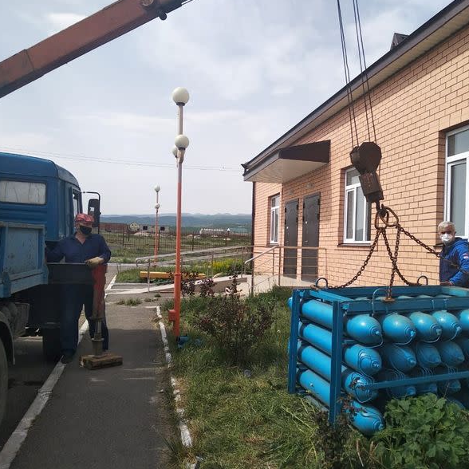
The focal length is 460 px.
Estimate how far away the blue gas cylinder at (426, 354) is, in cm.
358.6
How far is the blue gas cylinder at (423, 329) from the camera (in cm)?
357.4
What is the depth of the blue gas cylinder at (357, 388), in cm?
340.6
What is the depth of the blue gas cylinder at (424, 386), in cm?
359.0
